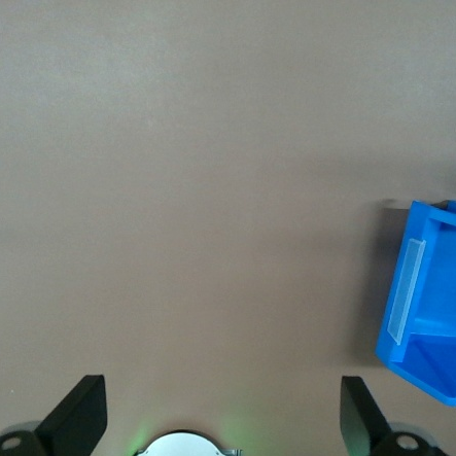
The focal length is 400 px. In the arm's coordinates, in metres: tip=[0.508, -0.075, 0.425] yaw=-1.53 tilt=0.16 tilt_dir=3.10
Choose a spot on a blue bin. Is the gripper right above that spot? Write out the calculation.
Blue bin: at (408, 299)
Where the gripper would land: (245, 222)
Error right in the image ~ 0.221 m
Error up in the image ~ -0.099 m
Image right, in the arm's axes = (cos(yaw), sin(yaw)) = (cos(-1.53), sin(-1.53)) = (0.041, -0.999)
Image up, in the arm's axes = (-sin(yaw), cos(yaw)) = (0.999, 0.041)
Move = error right * image right + error up * image up = 0.221 * (0.041, -0.999) + (-0.099) * (0.999, 0.041) = (-0.090, -0.225) m
New position = tip + move = (0.508, -0.075) + (-0.090, -0.225) = (0.418, -0.300) m
Distance to move = sqrt((-0.090)**2 + (-0.225)**2) = 0.242 m
Lined up (within 0.02 m)? 0.242 >= 0.02, so no
